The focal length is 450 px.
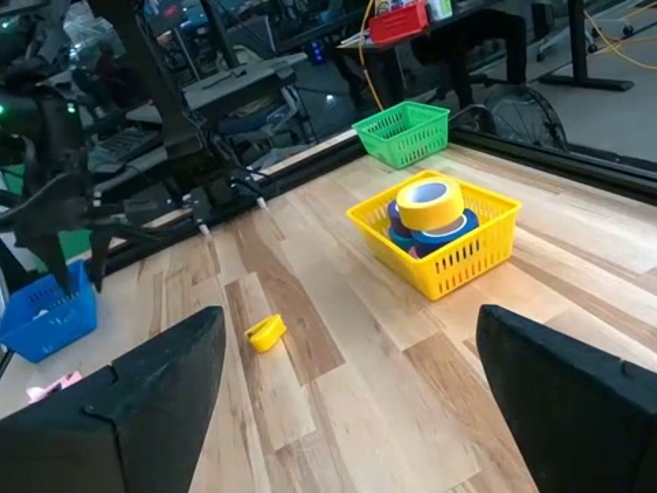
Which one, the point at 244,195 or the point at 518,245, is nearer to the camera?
the point at 518,245

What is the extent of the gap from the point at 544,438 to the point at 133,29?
707 millimetres

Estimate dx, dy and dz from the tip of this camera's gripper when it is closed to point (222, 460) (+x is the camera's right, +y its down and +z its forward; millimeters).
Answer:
(-88, 145, 224)

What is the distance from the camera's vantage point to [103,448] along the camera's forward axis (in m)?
0.055

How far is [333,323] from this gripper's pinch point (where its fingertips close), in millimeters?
325

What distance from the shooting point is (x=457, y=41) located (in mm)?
2581

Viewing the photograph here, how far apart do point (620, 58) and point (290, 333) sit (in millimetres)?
3664

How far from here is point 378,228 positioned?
1.668 feet

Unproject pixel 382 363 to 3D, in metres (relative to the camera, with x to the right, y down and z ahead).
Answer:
(0.044, 0.096, 0.365)

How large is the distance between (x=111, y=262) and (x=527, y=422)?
0.772 m

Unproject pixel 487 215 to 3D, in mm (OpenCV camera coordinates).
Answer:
(153, -30, 432)

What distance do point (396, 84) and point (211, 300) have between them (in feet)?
7.779

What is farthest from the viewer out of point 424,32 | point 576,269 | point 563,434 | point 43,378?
point 424,32

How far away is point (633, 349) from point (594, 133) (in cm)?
256.4

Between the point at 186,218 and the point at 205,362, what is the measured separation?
2.419ft

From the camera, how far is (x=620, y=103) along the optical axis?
260.9 centimetres

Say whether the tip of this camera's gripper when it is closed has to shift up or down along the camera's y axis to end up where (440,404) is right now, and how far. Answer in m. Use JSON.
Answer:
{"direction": "down", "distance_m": 0.092}

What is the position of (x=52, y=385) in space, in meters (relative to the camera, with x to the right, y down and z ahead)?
(-0.324, 0.163, 0.506)

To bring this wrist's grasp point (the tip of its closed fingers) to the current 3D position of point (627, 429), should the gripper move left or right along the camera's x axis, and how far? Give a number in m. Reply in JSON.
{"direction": "right", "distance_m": 0.036}

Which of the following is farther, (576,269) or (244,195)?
(244,195)

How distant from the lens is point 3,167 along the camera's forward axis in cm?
38.6

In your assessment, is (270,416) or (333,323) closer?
(270,416)

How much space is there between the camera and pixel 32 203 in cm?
38.7

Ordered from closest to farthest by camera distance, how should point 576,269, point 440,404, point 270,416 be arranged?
point 440,404 < point 270,416 < point 576,269

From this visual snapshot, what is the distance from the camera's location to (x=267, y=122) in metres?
3.527

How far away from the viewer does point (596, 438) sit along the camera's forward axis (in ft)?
0.230

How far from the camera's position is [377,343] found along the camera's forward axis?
1.270 ft
